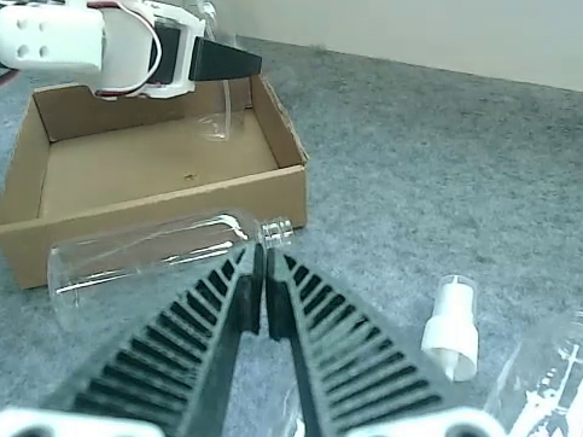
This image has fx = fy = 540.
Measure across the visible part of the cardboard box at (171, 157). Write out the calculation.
True span ≈ 15.7 cm
Edges: (0, 196), (294, 130)
Span in pixels = sqrt((294 - 0)^2 + (196 - 130)^2) = 301 px
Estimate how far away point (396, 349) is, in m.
0.093
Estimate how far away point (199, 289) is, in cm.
11.1
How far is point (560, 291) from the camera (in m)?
0.260
